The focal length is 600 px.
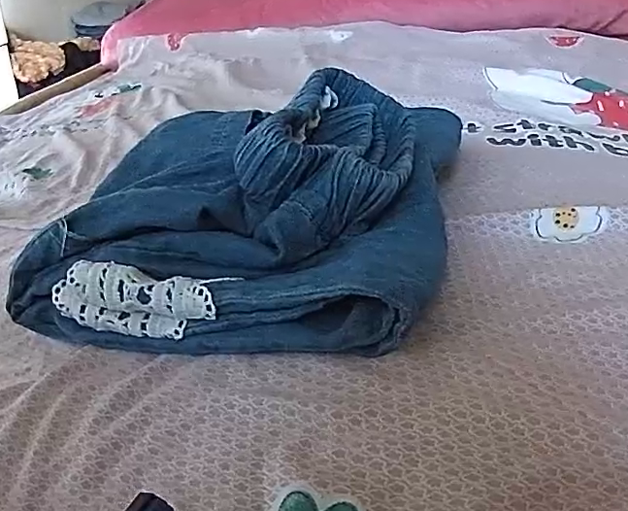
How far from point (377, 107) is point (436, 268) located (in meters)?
0.11

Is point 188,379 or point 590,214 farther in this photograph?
point 590,214

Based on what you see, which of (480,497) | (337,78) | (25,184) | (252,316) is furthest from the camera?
(25,184)

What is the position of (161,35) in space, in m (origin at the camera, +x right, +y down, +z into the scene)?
(-0.271, -0.380, 0.958)

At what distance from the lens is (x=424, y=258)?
0.23 meters

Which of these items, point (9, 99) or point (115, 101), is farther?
point (9, 99)

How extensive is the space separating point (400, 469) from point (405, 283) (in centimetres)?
6.8

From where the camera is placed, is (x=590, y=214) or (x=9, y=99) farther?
(x=9, y=99)

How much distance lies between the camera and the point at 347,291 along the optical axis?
19.2cm

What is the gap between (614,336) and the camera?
0.19 meters

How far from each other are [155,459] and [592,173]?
28.1cm

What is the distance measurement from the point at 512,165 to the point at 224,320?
0.21m

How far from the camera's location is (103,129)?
0.59 meters

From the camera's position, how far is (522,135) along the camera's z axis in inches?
15.27

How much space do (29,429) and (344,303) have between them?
131 millimetres

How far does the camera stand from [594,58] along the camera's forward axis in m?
0.55

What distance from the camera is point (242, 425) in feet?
0.61

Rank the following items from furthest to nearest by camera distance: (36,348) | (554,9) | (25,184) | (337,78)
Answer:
1. (554,9)
2. (25,184)
3. (337,78)
4. (36,348)

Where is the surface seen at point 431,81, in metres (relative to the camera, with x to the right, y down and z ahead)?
(0.104, -0.165, 0.533)

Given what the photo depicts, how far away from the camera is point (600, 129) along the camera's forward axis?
0.39m

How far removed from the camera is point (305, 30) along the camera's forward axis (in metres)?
0.80

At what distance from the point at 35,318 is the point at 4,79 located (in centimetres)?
174.8

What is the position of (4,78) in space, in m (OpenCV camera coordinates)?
(-0.993, -0.580, 1.650)
